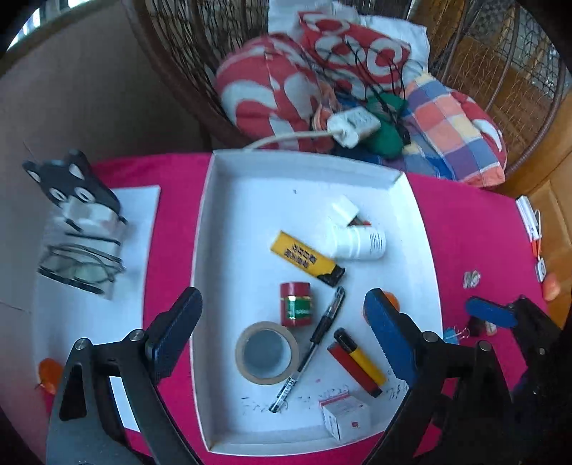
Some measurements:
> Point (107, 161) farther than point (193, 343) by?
0.086m
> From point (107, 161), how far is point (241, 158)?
0.217m
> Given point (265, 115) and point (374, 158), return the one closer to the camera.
point (265, 115)
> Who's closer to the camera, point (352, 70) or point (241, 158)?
point (241, 158)
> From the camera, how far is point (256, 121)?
0.263m
